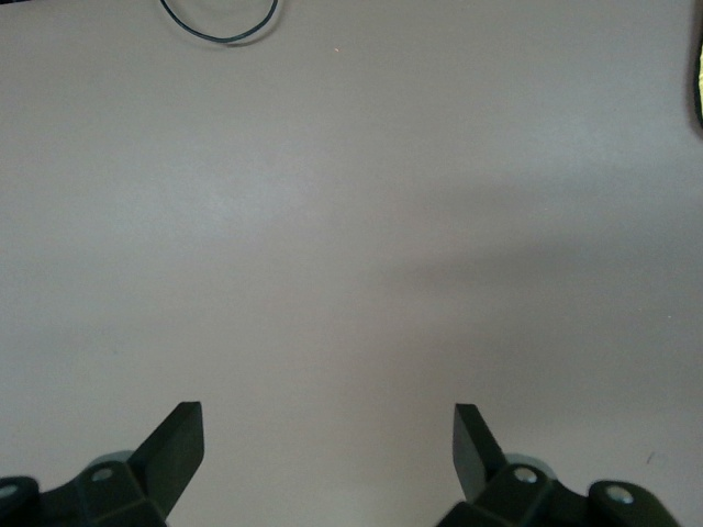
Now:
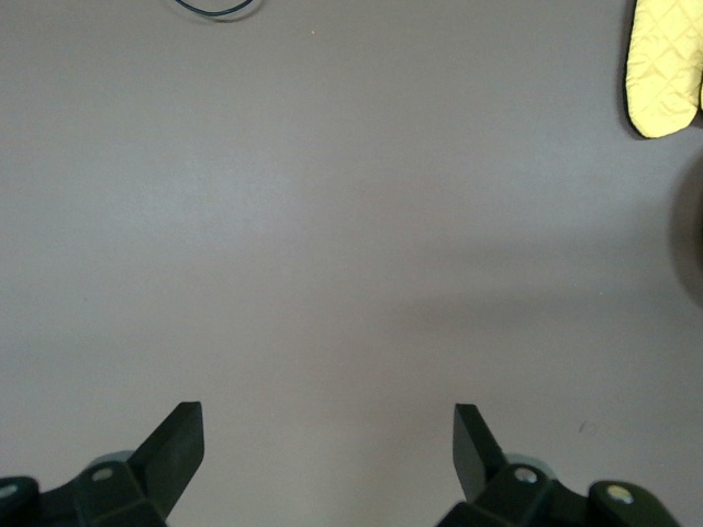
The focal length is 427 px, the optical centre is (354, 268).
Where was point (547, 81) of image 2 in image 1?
[604, 86]
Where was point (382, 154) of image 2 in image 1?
[420, 181]
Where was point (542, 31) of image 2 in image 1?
[597, 27]
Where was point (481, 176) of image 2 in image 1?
[532, 198]
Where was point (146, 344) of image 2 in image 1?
[181, 395]
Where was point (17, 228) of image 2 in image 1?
[37, 285]
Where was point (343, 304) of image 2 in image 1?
[385, 345]
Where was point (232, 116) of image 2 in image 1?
[253, 151]
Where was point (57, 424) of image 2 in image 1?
hidden
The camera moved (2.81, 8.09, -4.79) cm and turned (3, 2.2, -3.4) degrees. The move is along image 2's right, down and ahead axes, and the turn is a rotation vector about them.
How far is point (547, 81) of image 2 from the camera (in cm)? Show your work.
Match in image 1: (604, 86)
Lens distortion: small
Without the rotation = (604, 86) rotated by (-3, -2.2, 3.4) degrees = (587, 129)
Shift in y = 129 − 81 = 48 px
Pixels from centre = 129 − 268 = -139 px
Depth = (focal length × move down − pixels from centre × move ahead) ÷ shift = (427 × 8.09 − (-139) × (-4.79)) ÷ 48 = (3454.43 − 665.81) ÷ 48 = 2788.62 ÷ 48 = 58.1 cm
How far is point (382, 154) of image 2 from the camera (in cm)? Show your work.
Match in image 1: (420, 181)
Lens distortion: small
Without the rotation = (420, 181) rotated by (-3, -2.2, 3.4) degrees = (407, 208)
Shift in y = 208 − 154 = 54 px
Pixels from centre = 208 − 268 = -60 px
Depth = (focal length × move down − pixels from centre × move ahead) ÷ shift = (427 × 8.09 − (-60) × (-4.79)) ÷ 54 = (3454.43 − 287.4) ÷ 54 = 3167.03 ÷ 54 = 58.6 cm
